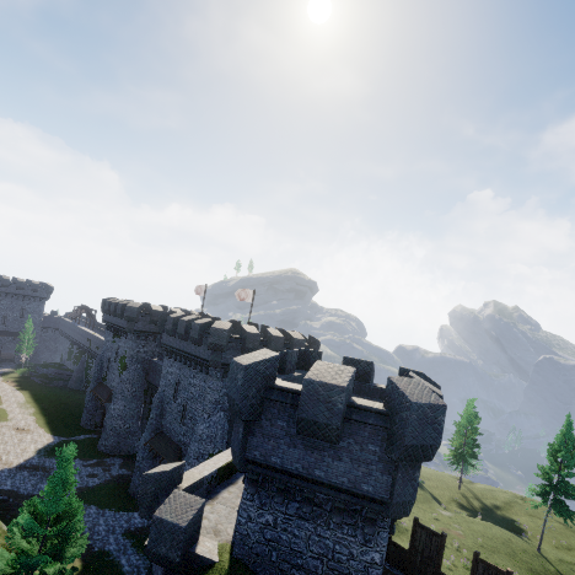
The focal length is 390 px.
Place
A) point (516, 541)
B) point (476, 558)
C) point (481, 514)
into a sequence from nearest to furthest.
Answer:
1. point (476, 558)
2. point (516, 541)
3. point (481, 514)

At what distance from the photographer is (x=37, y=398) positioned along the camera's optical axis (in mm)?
58544

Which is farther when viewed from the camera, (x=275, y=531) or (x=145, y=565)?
(x=145, y=565)

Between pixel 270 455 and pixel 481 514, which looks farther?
pixel 481 514

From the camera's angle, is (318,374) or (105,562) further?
(105,562)

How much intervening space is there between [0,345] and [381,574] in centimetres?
9139

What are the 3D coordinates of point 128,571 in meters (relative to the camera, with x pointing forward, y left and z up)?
(24.83, 10.67, -19.28)

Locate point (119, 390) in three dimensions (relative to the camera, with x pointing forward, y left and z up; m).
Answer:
(44.99, 19.57, -12.39)

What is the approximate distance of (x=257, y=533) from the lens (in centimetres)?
1267

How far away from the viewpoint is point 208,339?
102 feet

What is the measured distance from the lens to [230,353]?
101 feet

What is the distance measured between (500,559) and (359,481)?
38.0m

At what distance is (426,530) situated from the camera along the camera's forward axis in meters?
12.7

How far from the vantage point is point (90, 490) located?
3455 centimetres

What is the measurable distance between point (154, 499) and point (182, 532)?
3787mm

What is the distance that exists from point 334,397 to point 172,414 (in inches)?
1065

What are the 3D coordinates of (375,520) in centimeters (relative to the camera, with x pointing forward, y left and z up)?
(1140, -267, -718)

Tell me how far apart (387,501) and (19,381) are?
246ft

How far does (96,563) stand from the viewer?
2504 centimetres

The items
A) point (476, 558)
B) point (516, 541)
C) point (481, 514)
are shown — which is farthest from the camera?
point (481, 514)

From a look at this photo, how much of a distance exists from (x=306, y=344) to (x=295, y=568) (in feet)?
79.3

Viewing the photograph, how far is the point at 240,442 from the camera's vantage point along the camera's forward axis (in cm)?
1265

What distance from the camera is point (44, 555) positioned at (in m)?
14.9
